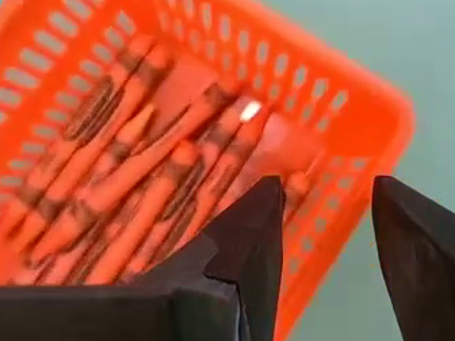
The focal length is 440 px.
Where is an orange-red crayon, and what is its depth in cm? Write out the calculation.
Location: (85, 123)
Edges: (0, 235), (149, 37)
Size in pixels = √((149 - 0)² + (235 - 37)²) = 248 px
True size ≈ 8.7 cm
Depth = focal length · true size / size in pixels = 440 · 8.7 / 248 = 15.4 cm
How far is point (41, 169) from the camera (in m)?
0.15
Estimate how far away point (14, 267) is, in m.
0.15
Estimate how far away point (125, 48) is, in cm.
16.1
